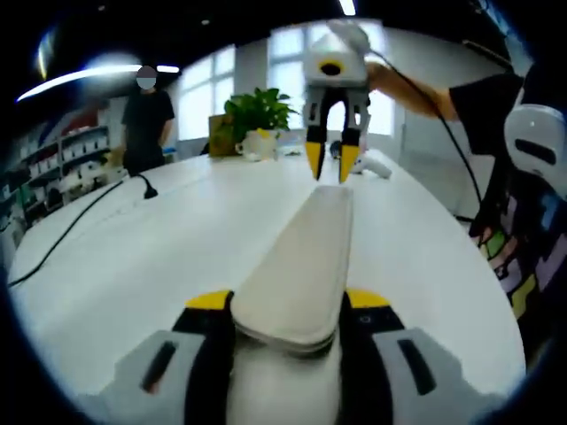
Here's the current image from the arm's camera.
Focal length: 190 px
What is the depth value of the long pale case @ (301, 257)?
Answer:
125 mm.
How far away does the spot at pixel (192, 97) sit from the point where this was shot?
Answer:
2879 mm.
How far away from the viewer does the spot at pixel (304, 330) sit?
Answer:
72 mm.
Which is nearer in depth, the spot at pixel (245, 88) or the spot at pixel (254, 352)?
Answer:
The spot at pixel (254, 352).
